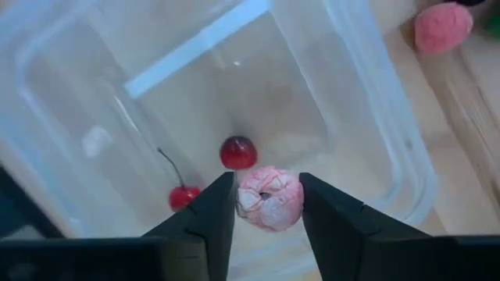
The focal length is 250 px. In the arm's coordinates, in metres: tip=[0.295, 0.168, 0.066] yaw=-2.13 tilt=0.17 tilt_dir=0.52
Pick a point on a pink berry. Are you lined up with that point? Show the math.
Pink berry: at (269, 198)
Where the gripper would land: (274, 184)
Gap right in the image ≈ -0.001 m
Gap up in the image ≈ 0.002 m
Image right, in the arm's axes = (cos(yaw), sin(yaw)) = (cos(-2.13), sin(-2.13)) = (-0.531, -0.848)
Image up, in the arm's axes = (-sin(yaw), cos(yaw)) = (0.848, -0.531)
Move = gap right * image right + gap up * image up = -0.001 * (-0.531, -0.848) + 0.002 * (0.848, -0.531) = (0.002, 0.000) m
New position = tip + move = (0.295, 0.168) + (0.002, 0.000) = (0.297, 0.168) m
Length of the move = sqrt(0.002^2 + 0.000^2) = 0.002 m
Lined up (within 0.02 m)? 0.002 < 0.02, so yes
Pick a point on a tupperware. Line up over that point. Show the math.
Tupperware: at (375, 117)
Where the gripper would land: (274, 184)
Gap right in the image ≈ 0.063 m
Gap up in the image ≈ 0.016 m
Image right, in the arm's axes = (cos(yaw), sin(yaw)) = (cos(-2.13), sin(-2.13)) = (-0.531, -0.848)
Image up, in the arm's axes = (-sin(yaw), cos(yaw)) = (0.848, -0.531)
Move = gap right * image right + gap up * image up = 0.063 * (-0.531, -0.848) + 0.016 * (0.848, -0.531) = (-0.020, -0.062) m
New position = tip + move = (0.295, 0.168) + (-0.020, -0.062) = (0.275, 0.106) m
Length of the move = sqrt((-0.020)^2 + (-0.062)^2) = 0.065 m
Lined up already (within 0.02 m)? 0.065 >= 0.02, so no
